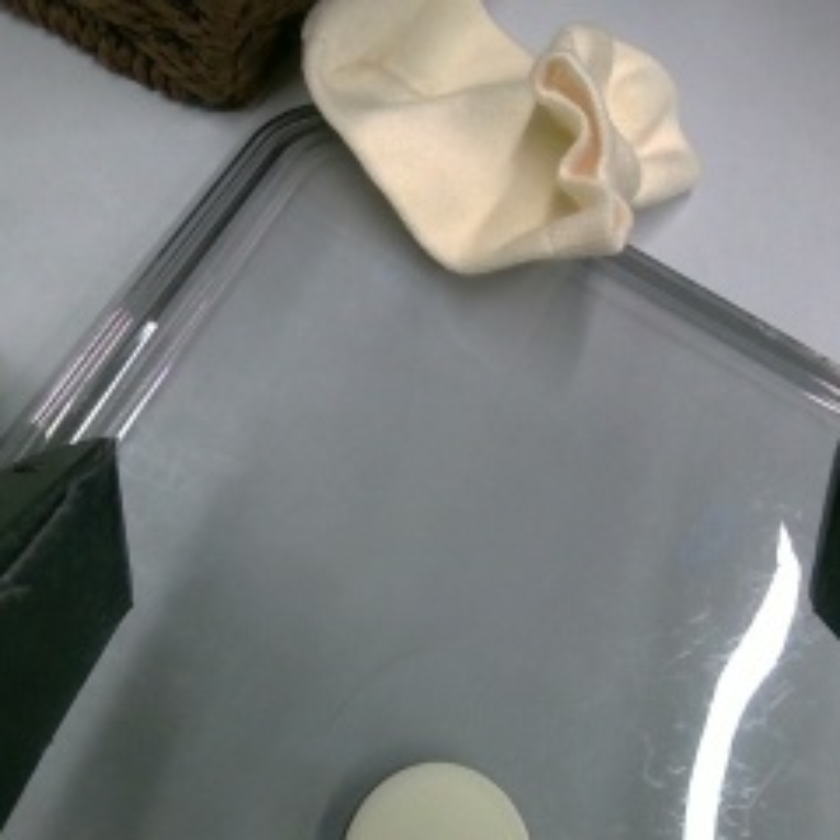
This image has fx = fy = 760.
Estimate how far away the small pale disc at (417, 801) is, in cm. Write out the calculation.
Real size ≈ 2.6 cm
Endpoints: (365, 801), (509, 801)
Apparent size = 509 − 365 = 144 px
Distance = focal length × real size / apparent size = 760 × 2.6 / 144 = 13.7 cm
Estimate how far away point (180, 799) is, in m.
0.127
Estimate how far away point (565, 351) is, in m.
0.184
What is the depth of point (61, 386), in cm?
14.8
